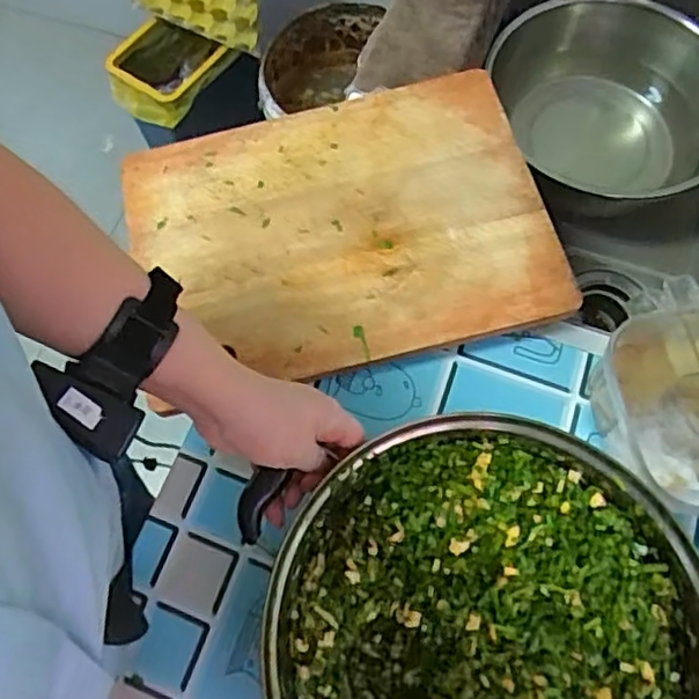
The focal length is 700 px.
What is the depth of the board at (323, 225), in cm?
60.6
